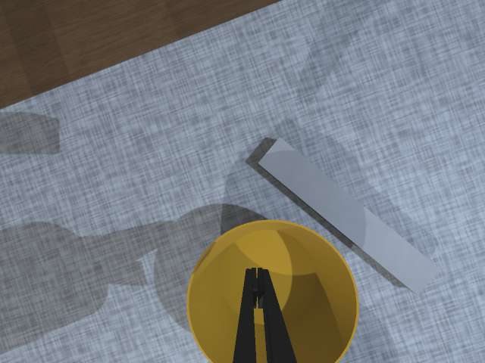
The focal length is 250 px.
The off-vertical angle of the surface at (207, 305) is 18 degrees.
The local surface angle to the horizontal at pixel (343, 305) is 75 degrees.
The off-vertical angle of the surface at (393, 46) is 90 degrees.
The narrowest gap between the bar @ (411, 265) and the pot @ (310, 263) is 2 centimeters.
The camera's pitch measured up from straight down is 2 degrees.
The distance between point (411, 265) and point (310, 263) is 8 centimeters.
